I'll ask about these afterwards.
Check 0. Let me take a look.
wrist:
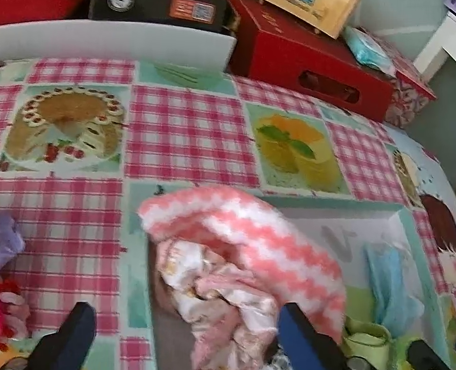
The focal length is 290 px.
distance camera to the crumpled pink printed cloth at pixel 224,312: 16.3 cm.
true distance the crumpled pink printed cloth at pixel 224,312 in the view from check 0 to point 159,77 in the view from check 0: 26.5 cm.
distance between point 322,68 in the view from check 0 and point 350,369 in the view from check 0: 49.8 cm.
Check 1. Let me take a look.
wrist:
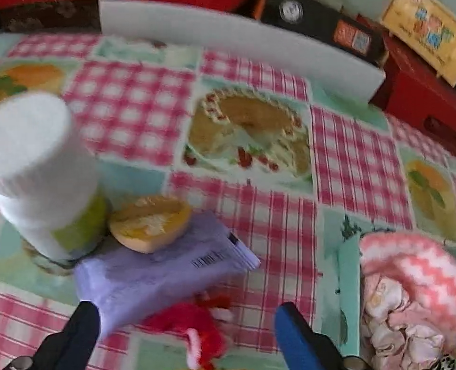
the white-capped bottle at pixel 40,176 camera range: 9.9 cm.
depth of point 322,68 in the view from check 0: 47.1 cm.
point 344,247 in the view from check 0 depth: 26.6 cm.
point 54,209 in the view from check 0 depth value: 19.4 cm.
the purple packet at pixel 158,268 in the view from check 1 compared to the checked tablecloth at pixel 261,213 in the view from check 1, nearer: The purple packet.
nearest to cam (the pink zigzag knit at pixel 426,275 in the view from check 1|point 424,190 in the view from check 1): The pink zigzag knit at pixel 426,275 in the view from check 1.
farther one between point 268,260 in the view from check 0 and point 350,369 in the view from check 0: Point 268,260 in the view from check 0.
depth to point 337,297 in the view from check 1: 20.0 cm.
